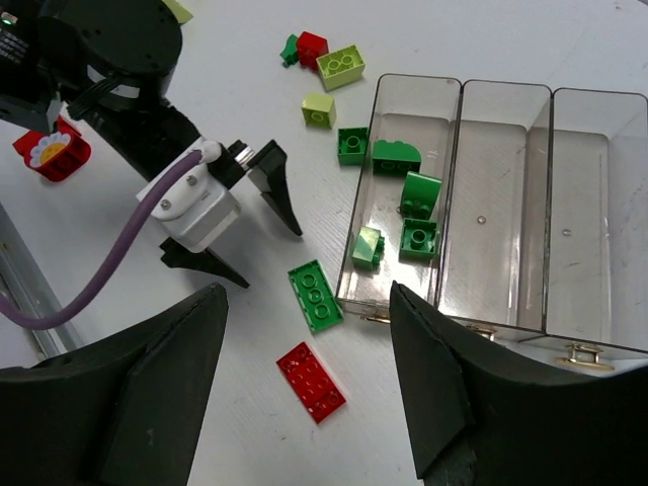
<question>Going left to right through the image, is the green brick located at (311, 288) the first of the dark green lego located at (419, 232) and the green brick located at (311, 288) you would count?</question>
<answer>yes</answer>
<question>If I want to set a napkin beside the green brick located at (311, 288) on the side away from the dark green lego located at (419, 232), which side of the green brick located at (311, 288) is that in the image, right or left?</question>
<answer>left</answer>
